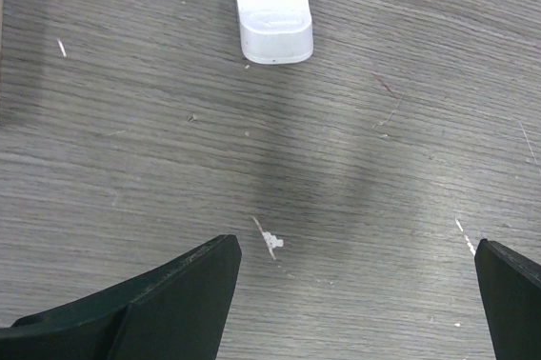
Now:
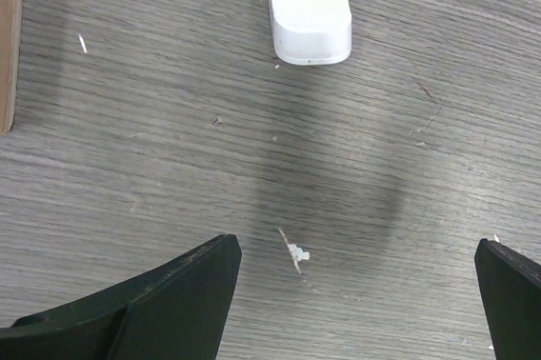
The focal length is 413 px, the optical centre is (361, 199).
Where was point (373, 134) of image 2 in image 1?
[339, 128]
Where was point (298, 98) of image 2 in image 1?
[268, 96]
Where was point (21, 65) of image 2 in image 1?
[3, 69]
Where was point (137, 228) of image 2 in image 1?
[118, 220]
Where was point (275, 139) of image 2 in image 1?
[248, 134]
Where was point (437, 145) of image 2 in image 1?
[399, 136]
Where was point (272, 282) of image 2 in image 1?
[249, 268]
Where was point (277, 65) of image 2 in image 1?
[247, 65]
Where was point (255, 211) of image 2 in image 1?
[231, 202]
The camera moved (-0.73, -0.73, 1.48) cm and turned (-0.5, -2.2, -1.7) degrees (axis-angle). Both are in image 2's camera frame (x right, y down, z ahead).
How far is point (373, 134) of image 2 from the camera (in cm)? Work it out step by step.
Same point in image 1: (339, 128)
Lens distortion: small
With the camera's turn undone = (339, 128) rotated by (0.5, 2.2, 1.7) degrees = (357, 124)
Disparity in x = 357 - 373 = -16 px
Pixels from centre = 357 - 361 = -4 px
Depth = (focal length * move right - pixels from centre * move ahead) / disparity = (413 * (-0.73) - (-4) * 1.48) / (-16) = (-301.49 - (-5.92)) / (-16) = -295.57 / (-16) = 18.5 cm
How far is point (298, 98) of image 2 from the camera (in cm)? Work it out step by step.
Same point in image 1: (268, 96)
Lens distortion: small
With the camera's turn undone = (268, 96) rotated by (0.5, 2.2, 1.7) degrees = (287, 91)
Disparity in x = 287 - 298 = -11 px
Pixels from centre = 287 - 361 = -74 px
Depth = (focal length * move right - pixels from centre * move ahead) / disparity = (413 * (-0.73) - (-74) * 1.48) / (-11) = (-301.49 - (-109.52)) / (-11) = -191.97 / (-11) = 17.5 cm
